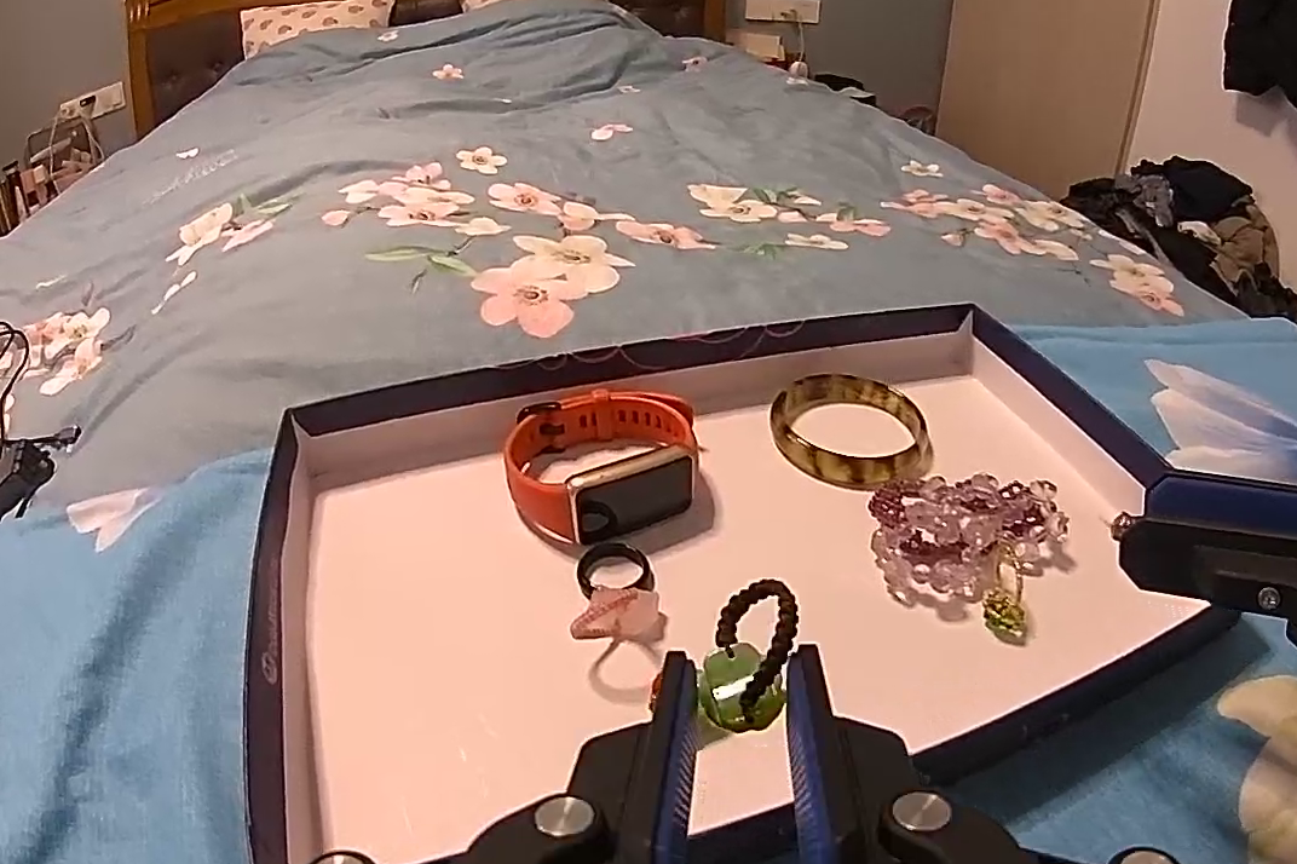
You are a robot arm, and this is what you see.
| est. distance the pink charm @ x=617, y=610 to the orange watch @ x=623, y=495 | 1.5 in |
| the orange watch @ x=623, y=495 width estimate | 2.4 in |
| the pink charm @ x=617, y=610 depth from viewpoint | 8.2 in |
